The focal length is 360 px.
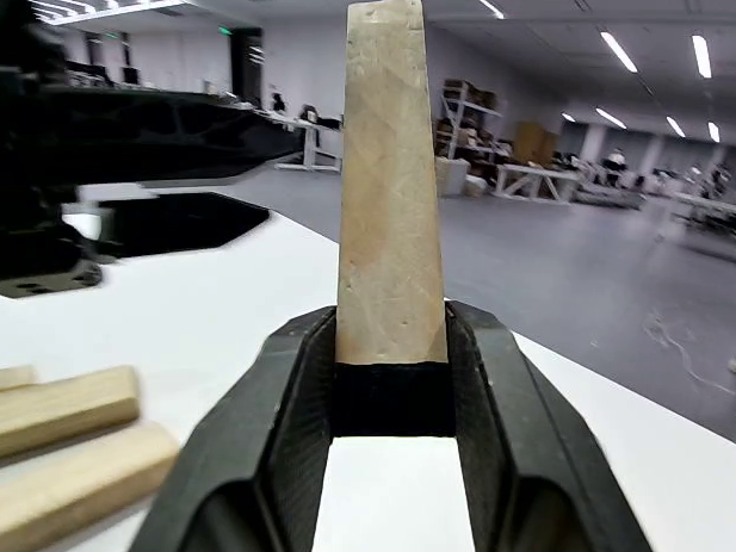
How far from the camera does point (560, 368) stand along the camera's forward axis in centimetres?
38.5

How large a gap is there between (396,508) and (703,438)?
0.995 ft

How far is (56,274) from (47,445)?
16.8cm

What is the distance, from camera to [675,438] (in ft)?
1.00

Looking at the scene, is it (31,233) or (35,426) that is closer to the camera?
(31,233)

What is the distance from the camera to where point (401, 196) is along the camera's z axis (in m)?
0.11

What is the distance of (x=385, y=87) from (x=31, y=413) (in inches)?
11.00

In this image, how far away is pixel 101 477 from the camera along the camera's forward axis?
194 mm

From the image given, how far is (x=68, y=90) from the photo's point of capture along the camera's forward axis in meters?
0.13

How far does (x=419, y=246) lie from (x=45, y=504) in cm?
22.4

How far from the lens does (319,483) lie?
0.247 ft

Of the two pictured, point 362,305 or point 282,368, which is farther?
point 362,305

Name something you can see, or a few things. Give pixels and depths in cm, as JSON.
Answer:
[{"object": "crossbar", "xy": [390, 193], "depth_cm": 10.7}]

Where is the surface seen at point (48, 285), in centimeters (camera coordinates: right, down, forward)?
(-12.2, 0.4, 14.3)

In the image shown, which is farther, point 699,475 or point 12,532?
point 699,475

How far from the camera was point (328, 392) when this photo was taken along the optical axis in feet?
0.28

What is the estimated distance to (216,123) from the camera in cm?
14.0

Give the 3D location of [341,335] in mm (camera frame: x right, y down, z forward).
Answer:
(-7, 16, 94)
